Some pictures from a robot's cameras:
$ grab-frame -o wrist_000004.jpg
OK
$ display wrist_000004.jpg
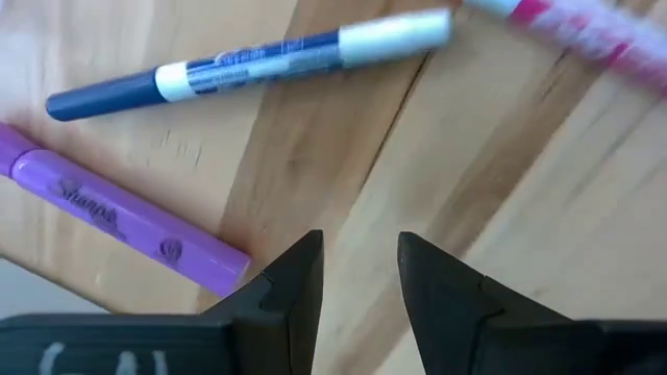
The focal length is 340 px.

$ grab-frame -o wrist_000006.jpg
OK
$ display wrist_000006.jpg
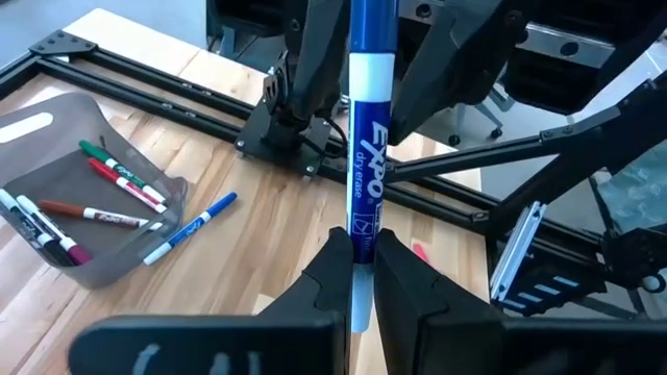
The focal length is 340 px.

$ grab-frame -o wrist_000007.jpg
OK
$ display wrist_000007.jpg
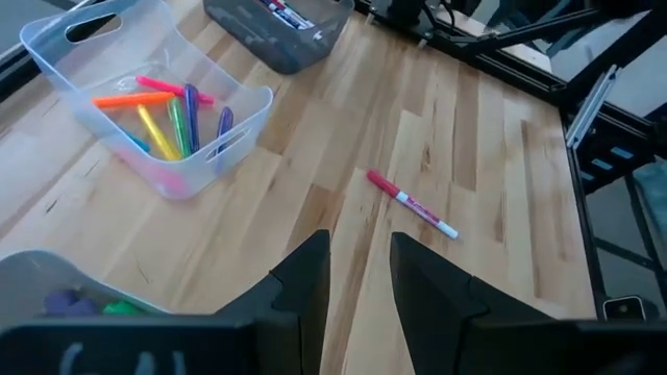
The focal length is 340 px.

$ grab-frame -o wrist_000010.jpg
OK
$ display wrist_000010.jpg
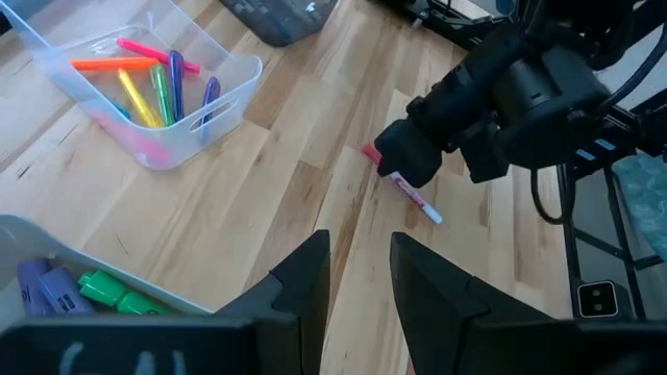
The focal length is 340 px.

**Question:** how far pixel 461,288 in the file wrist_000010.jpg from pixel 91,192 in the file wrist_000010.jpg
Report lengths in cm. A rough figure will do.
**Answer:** 33 cm.

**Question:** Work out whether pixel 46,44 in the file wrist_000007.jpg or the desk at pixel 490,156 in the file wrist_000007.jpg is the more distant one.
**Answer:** The desk at pixel 490,156 in the file wrist_000007.jpg.

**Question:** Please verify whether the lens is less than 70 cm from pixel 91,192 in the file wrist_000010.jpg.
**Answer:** Yes.

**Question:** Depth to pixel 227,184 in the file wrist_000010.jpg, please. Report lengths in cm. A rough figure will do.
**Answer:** 35 cm.

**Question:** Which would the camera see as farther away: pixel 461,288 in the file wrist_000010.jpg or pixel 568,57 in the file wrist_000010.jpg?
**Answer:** Pixel 568,57 in the file wrist_000010.jpg.

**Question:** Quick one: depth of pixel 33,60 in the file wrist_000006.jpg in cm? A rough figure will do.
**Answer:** 46 cm.

